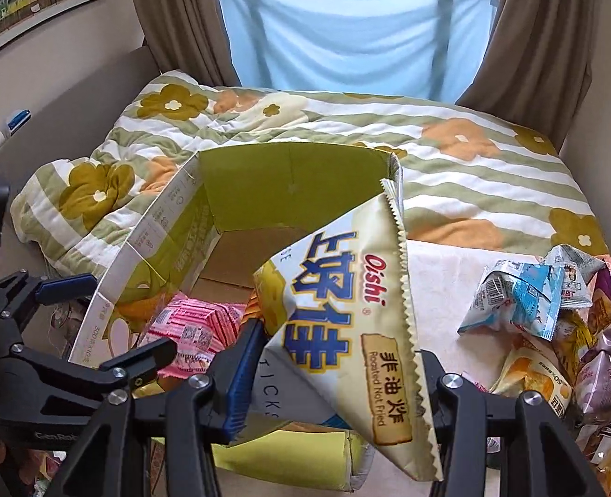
Q: The floral quilt at (461, 164) to the Oishi cheese stick bag at (344, 323), how far? (in cm)
A: 83.4 cm
Q: What's the distance from my viewpoint to the Oishi cheese stick bag at (344, 323)? (in cm)
A: 8.7 cm
Q: Which object has the greater depth, the floral quilt at (461, 164) or the box at (290, 179)?
A: The floral quilt
Q: Report the depth value at the desk at (443, 272). (in cm)
A: 32.5 cm
Q: What's the z-distance of the surface at (477, 107) from the camera? (in cm)
A: 100.2 cm
